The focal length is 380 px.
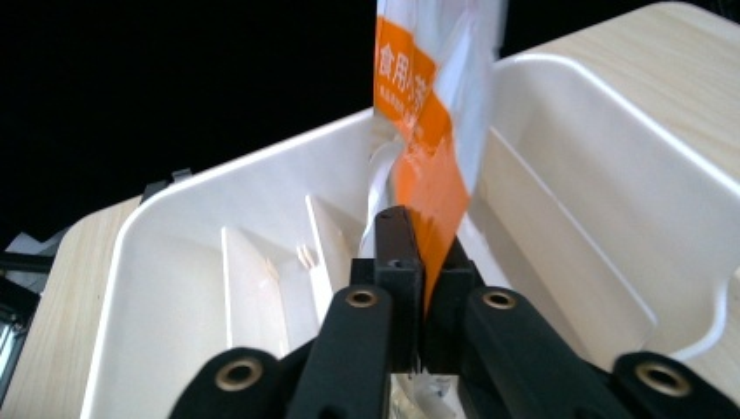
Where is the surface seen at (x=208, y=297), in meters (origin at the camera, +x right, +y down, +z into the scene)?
(-0.094, 0.052, 0.220)

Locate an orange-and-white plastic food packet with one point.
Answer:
(428, 164)

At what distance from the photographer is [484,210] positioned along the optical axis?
0.25 meters

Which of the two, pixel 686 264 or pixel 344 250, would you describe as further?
pixel 344 250

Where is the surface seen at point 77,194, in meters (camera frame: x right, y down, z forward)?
(-0.846, -0.042, 1.091)

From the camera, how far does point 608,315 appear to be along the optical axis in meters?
0.16

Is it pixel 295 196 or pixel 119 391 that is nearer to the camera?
pixel 119 391

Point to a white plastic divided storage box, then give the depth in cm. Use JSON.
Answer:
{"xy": [602, 157], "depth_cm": 17.6}

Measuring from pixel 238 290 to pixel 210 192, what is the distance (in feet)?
0.17

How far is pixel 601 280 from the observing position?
0.16 m

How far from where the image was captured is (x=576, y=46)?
13.29 inches

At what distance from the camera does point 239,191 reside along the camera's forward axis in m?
0.20

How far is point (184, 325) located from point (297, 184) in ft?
0.30

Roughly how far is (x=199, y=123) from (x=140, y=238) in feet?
3.00

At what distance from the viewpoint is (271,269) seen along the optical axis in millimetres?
244

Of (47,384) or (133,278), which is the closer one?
(133,278)

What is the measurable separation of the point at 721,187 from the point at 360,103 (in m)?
0.98

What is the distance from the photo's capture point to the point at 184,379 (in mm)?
177

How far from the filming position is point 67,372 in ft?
0.82
